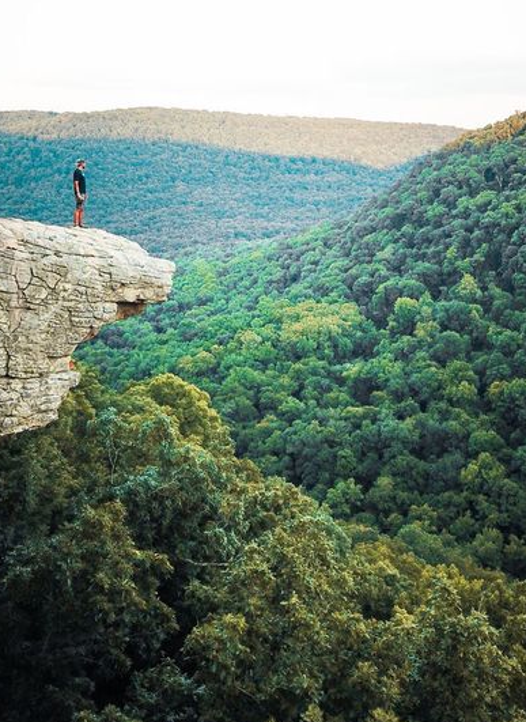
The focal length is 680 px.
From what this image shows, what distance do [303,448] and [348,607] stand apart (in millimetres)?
27036

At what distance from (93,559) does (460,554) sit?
22.0 metres

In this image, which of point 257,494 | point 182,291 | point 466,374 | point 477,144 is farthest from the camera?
point 182,291

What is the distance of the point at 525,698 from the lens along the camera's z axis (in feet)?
38.4

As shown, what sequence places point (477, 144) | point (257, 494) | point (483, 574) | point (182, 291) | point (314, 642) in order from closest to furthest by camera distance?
point (314, 642) < point (257, 494) < point (483, 574) < point (477, 144) < point (182, 291)

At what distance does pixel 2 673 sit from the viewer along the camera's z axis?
41.1 ft

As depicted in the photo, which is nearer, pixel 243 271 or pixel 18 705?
pixel 18 705

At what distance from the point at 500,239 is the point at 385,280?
9511 mm

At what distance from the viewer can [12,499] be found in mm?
14984

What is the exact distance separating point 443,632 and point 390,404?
103 ft

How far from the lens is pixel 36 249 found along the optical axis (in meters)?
10.3

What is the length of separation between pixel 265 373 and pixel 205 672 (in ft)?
129

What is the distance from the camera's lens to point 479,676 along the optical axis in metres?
10.9

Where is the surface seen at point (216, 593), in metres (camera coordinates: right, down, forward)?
(-0.90, 4.50, 13.33)

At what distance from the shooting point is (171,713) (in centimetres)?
1190

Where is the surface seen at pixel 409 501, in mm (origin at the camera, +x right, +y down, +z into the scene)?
(7793, 7416, 36247)

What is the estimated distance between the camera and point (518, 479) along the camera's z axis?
117ft

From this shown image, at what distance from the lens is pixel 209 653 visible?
10734mm

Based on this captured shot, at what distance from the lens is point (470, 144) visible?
60.0m

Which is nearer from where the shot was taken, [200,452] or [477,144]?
[200,452]

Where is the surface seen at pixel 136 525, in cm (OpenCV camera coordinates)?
(-284, 369, 1538)

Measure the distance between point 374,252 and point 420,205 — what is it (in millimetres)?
5489

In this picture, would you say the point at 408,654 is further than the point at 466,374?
No
